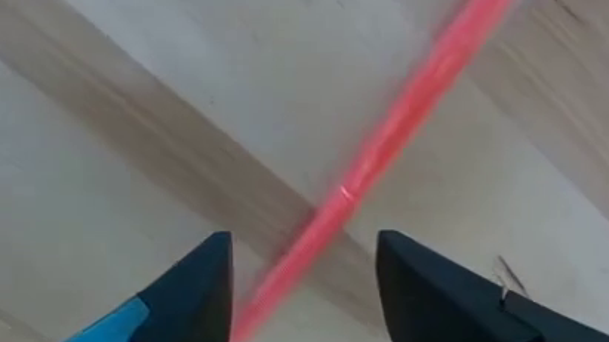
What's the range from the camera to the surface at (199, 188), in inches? Maybe 4.5 inches.
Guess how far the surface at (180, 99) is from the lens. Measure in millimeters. Its depth is about 107 millimeters.
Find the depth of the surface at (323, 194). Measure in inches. Approximately 4.6 inches.
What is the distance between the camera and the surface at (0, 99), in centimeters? Around 10.4 centimeters.
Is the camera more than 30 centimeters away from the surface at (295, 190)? Nope
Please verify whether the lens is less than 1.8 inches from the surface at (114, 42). Nope
